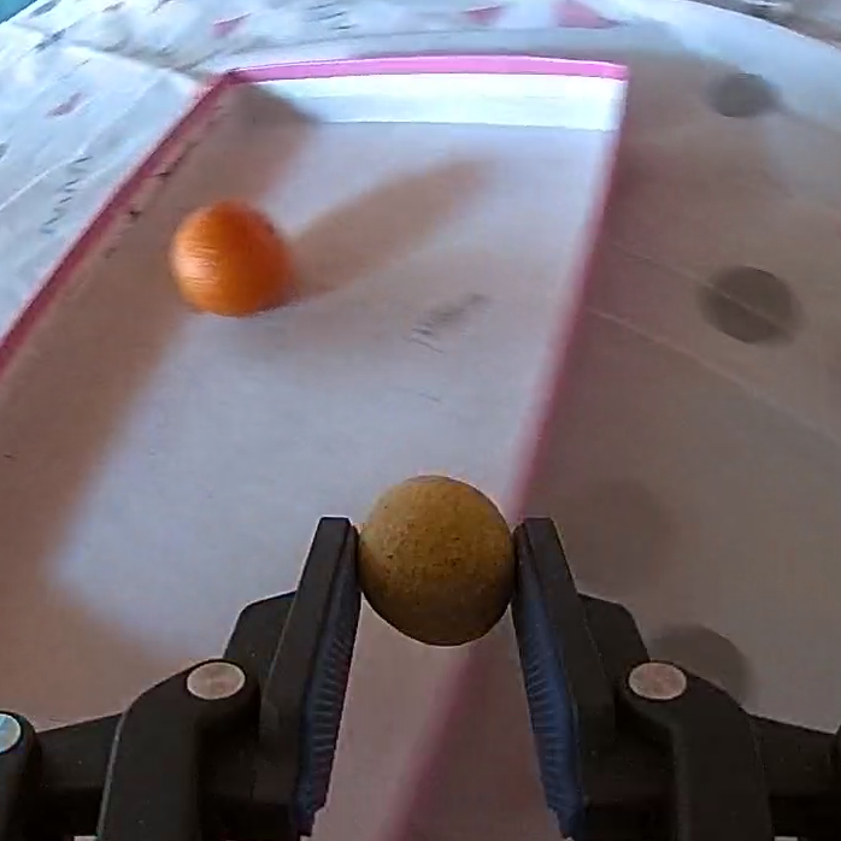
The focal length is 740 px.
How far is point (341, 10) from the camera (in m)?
0.41
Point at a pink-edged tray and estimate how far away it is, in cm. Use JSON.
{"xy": [577, 274], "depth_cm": 19.8}
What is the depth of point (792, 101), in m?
0.27
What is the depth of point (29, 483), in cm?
22.4
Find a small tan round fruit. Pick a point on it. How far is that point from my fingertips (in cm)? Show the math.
Where the fingertips would meet: pixel (437, 546), depth ~ 12.9 cm
Small tan round fruit: pixel (435, 563), depth ~ 10.4 cm
Ahead = object depth - fingertip depth = 10.4 - 12.9 = -2.5 cm
Right of the fingertips ~ -0.1 cm
Down from the fingertips ~ -0.5 cm
Straight-line distance = sqrt(ahead**2 + right**2 + down**2) = sqrt((-2.5)**2 + (-0.1)**2 + (-0.5)**2) = 2.6 cm
